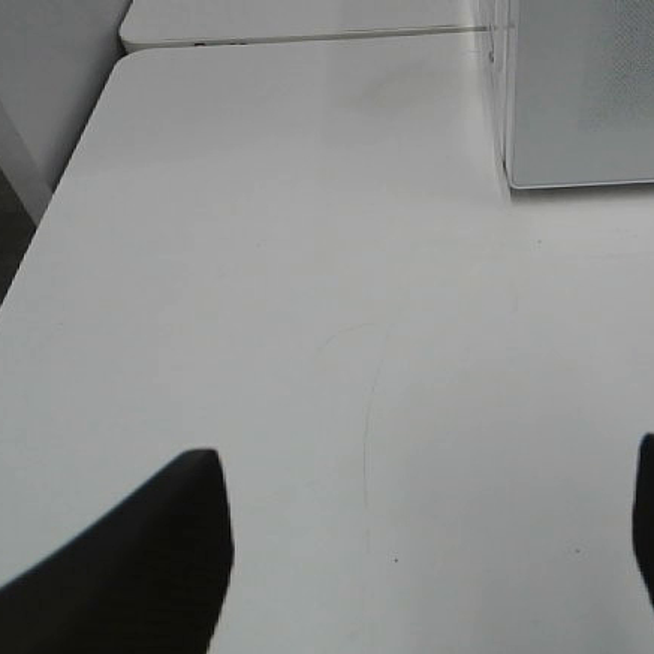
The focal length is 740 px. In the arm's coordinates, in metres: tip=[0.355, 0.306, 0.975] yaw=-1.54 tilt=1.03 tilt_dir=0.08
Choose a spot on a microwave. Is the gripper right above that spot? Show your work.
Microwave: pixel (615, 90)
Going straight down, the gripper lands: below the image
Error right in the image ≈ 0.104 m
Error up in the image ≈ 0.347 m
Image right, in the arm's axes = (cos(yaw), sin(yaw)) = (cos(-1.54), sin(-1.54)) = (0.031, -1.000)
Image up, in the arm's axes = (-sin(yaw), cos(yaw)) = (1.000, 0.031)
Move = error right · image right + error up · image up = 0.104 · (0.031, -1.000) + 0.347 · (1.000, 0.031) = (0.350, -0.093) m
Target = tip + move = (0.355, 0.306) + (0.350, -0.093) = (0.705, 0.213) m
Length of the move = √(0.350² + (-0.093)²) = 0.362 m
Lined up (within 0.02 m)? 0.362 ≥ 0.02, so no
